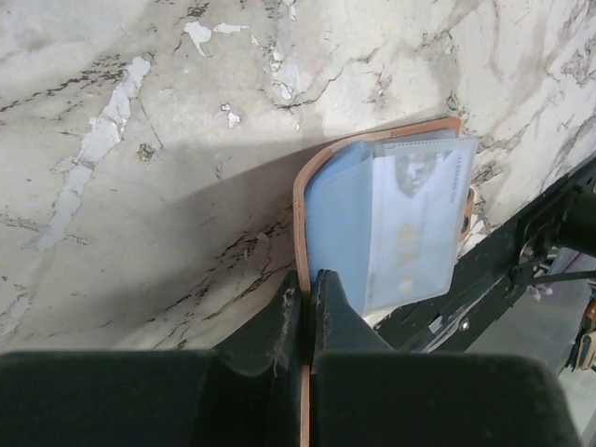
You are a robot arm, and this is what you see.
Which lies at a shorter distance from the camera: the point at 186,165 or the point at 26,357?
point at 26,357
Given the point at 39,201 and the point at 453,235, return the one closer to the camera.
point at 39,201
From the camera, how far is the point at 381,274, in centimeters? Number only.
20.4
